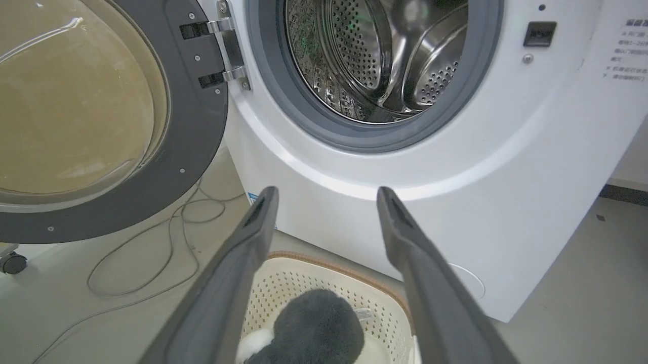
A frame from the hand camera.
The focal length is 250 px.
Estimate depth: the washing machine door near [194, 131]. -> 42.8 cm
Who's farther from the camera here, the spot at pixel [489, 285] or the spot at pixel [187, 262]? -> The spot at pixel [187, 262]
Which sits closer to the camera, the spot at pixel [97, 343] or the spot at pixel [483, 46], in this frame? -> The spot at pixel [483, 46]
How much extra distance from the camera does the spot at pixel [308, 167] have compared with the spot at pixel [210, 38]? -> 10.8 cm
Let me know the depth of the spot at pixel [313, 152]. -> 45.9 cm
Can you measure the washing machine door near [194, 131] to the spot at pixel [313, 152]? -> 21.0 cm
